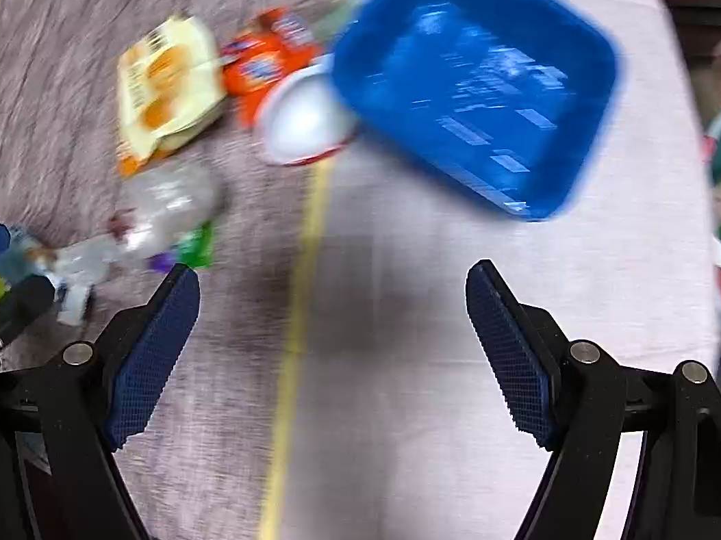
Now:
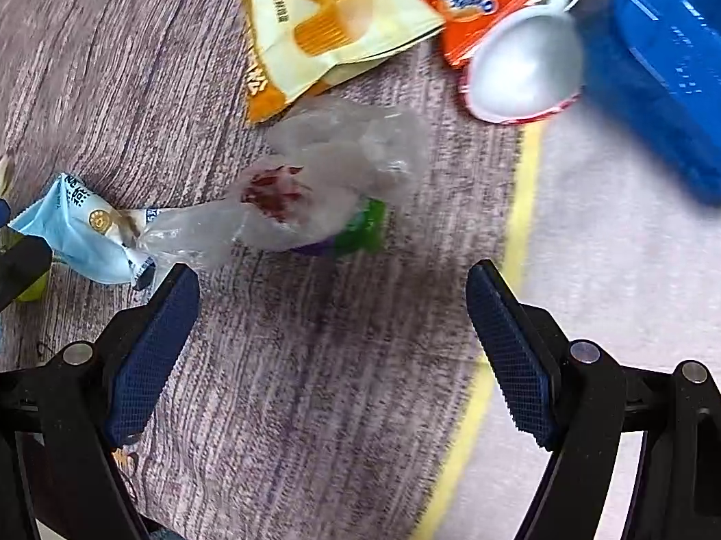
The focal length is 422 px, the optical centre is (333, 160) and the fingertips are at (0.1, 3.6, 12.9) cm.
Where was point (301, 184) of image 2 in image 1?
[136, 220]
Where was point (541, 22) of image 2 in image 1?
[318, 80]
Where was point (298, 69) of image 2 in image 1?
[145, 140]
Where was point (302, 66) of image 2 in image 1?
[147, 138]
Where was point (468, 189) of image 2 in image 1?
[272, 217]
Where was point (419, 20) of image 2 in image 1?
[207, 98]
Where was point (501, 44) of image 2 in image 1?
[286, 102]
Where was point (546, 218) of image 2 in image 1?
[335, 234]
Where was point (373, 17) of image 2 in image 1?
[183, 99]
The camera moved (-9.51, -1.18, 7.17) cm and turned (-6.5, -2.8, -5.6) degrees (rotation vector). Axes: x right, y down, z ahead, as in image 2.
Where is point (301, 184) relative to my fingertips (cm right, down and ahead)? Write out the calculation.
Same point in image 1: (136, 220)
Lens distortion: too large to triangulate
Estimated depth ≈ 16.0 cm
Right of the camera = (x − centre x) × depth ÷ focal length = (301 − 333) × 16.0 ÷ 422 = -1.2 cm
Down from the camera = (y − centre y) × depth ÷ focal length = (184 − 160) × 16.0 ÷ 422 = 0.9 cm
Offset = (right, down, depth) − fingertips = (-1.2, 0.9, 16.0) − (0.1, 3.6, 12.9) = (-1.3, -2.7, 3.1) cm
Between the fingers? no
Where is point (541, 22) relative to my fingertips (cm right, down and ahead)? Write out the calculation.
Same point in image 1: (318, 80)
Lens distortion: too large to triangulate
Estimated depth ≈ 18.1 cm
Right of the camera ≈ 10.2 cm
Down from the camera ≈ -6.7 cm
Offset = (right, down, depth) − fingertips = (10.2, -6.7, 18.1) − (0.1, 3.6, 12.9) = (10.1, -10.3, 5.2) cm
Between the fingers? no
